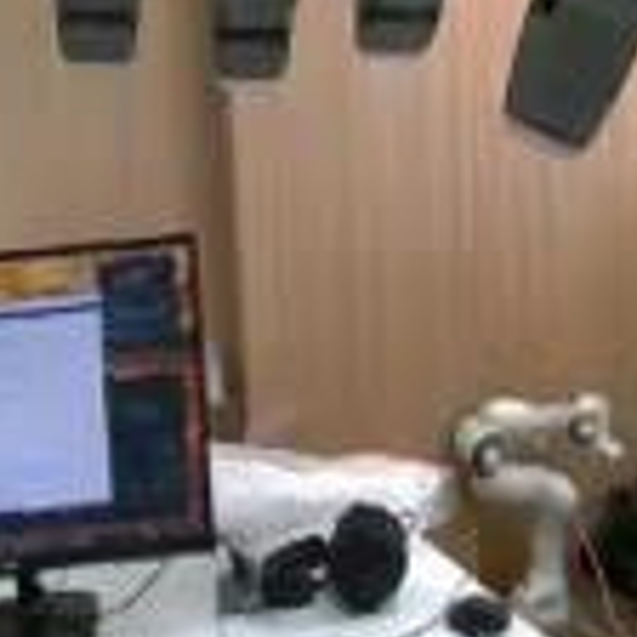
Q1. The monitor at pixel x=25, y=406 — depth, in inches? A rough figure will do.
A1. 38 in

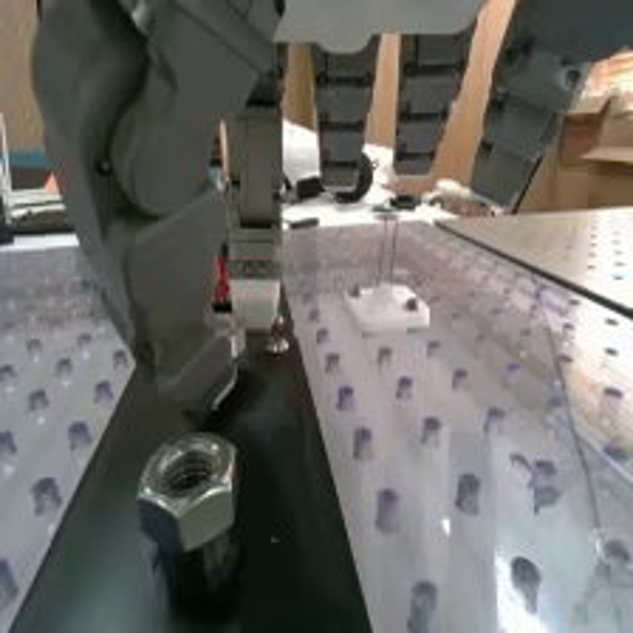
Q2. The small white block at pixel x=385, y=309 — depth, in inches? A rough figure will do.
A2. 8 in

